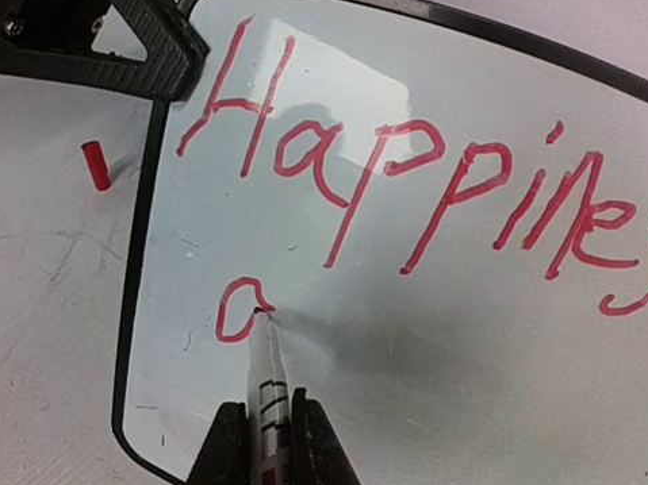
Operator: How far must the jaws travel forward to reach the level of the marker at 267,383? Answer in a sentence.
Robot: The forward distance from the fingertips along the tool axis to the marker at 267,383 is 0.8 cm.
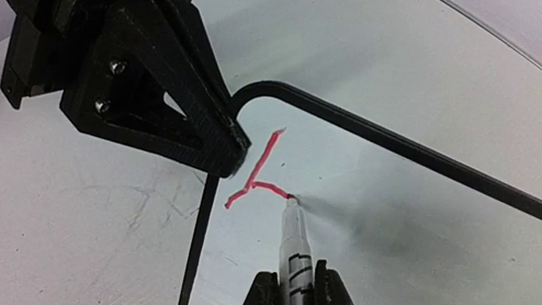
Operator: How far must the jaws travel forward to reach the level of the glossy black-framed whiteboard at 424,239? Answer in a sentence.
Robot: The forward distance from the fingertips along the tool axis to the glossy black-framed whiteboard at 424,239 is 3.0 cm.
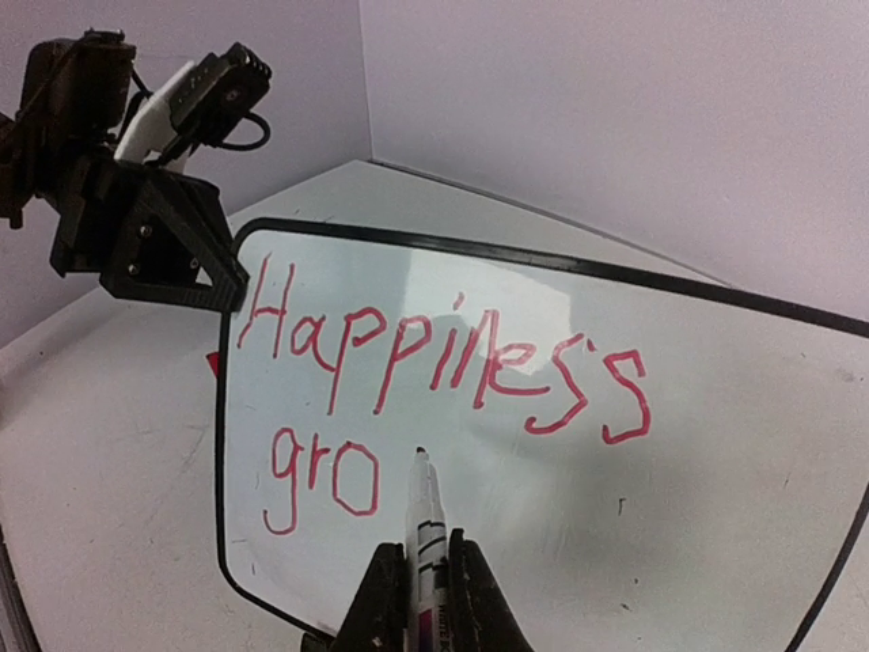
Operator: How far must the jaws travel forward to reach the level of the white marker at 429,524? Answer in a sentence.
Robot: The forward distance from the fingertips along the tool axis to the white marker at 429,524 is 0.7 cm.
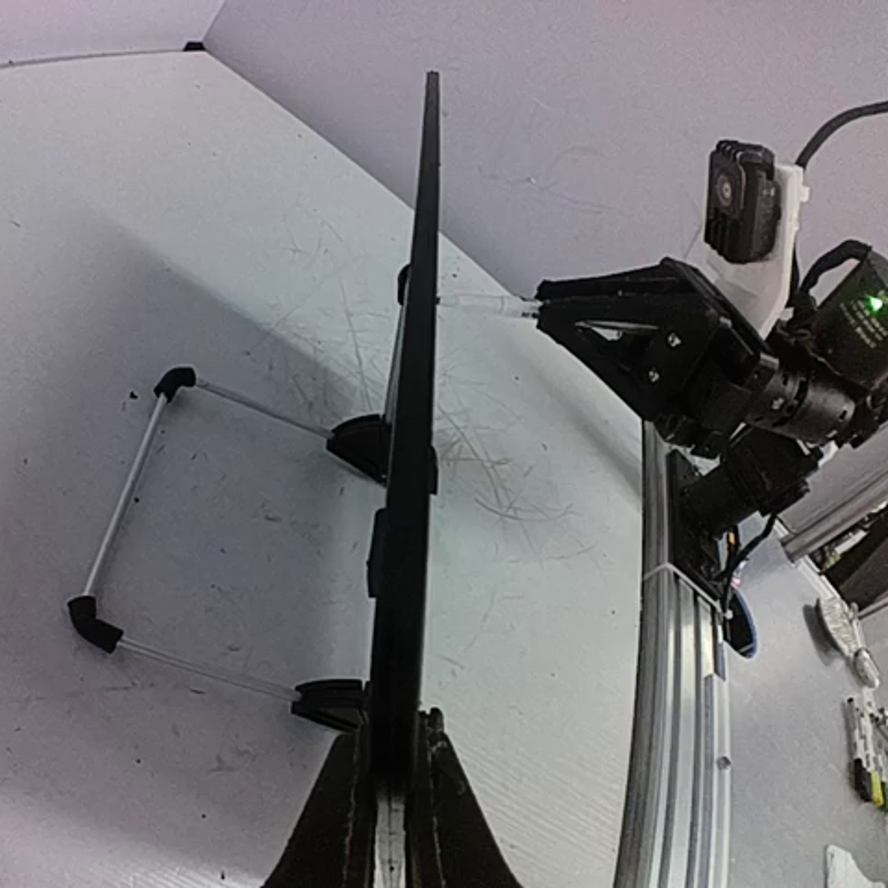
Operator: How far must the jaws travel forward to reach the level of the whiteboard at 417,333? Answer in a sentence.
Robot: The forward distance from the fingertips along the tool axis to the whiteboard at 417,333 is 4.2 cm.
